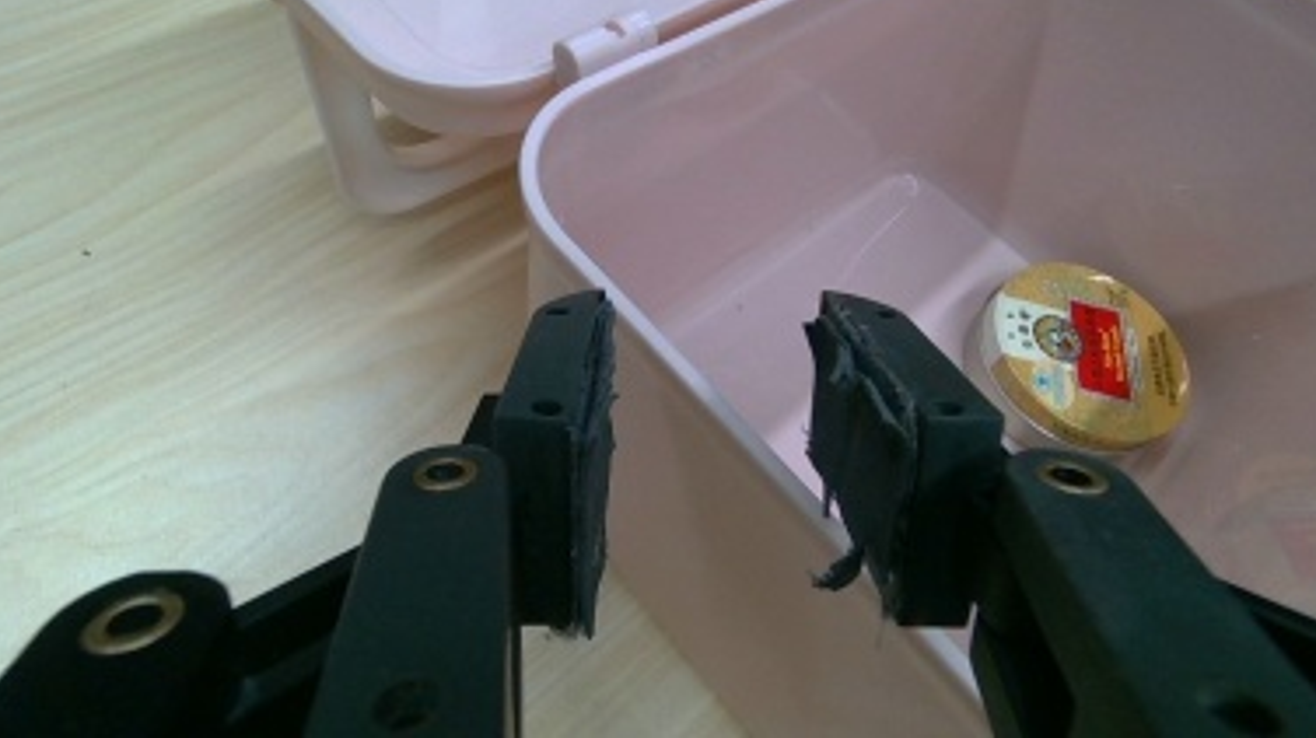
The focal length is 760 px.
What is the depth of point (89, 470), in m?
0.211
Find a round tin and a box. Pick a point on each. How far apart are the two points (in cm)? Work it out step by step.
Round tin: pixel (1076, 362), depth ≈ 25.1 cm
Box: pixel (1034, 82), depth ≈ 26.4 cm
Offset in the image plane ≈ 9.7 cm
Depth offset = 26.4 - 25.1 = 1.3 cm
Total distance = √(offset in the image plane² + depth offset²) = √(9.7² + 1.3²) = 9.8 cm
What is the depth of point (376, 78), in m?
0.153
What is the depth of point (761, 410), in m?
0.252
